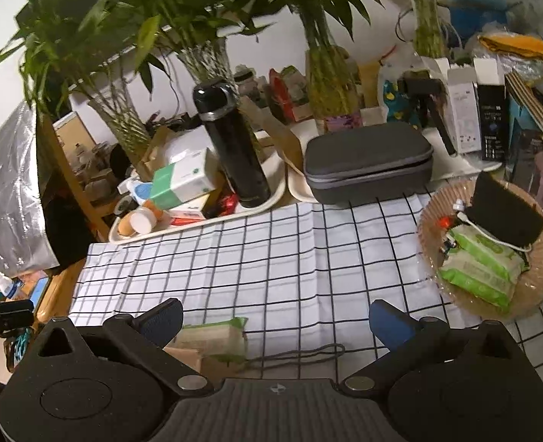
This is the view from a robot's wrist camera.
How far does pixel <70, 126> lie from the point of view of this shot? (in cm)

112.9cm

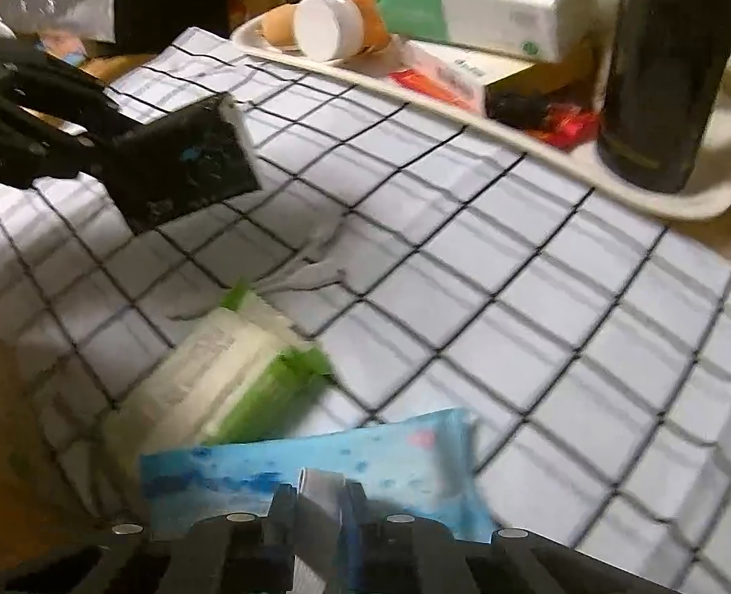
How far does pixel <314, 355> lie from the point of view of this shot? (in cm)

21.5cm

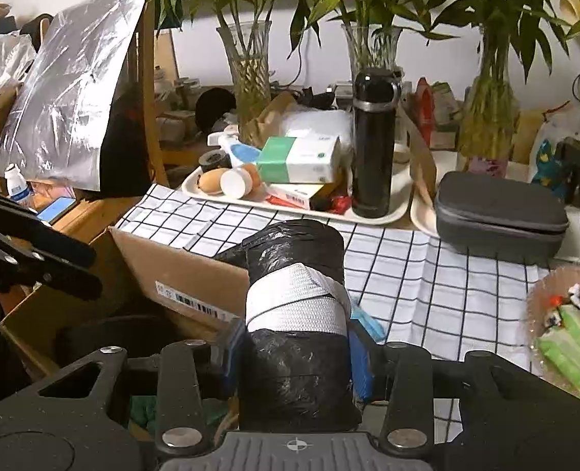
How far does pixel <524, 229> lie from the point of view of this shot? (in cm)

45.7cm

